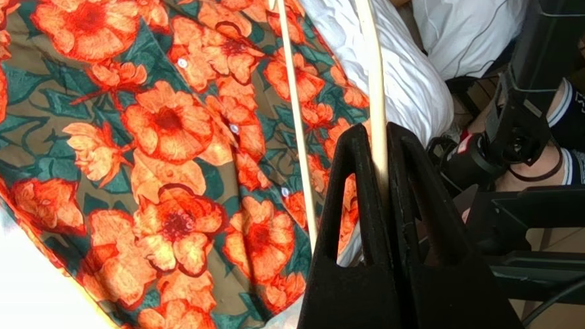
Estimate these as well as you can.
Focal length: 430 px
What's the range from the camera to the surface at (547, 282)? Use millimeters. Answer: It's roughly 277 mm from the lens.
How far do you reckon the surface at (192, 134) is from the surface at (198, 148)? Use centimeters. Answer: Close to 1.8 cm.
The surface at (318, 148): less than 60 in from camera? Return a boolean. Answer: true
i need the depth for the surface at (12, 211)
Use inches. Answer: Estimated at 15.9 in.
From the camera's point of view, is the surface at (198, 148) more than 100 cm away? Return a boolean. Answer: false
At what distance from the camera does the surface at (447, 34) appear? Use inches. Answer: About 52.6 in.
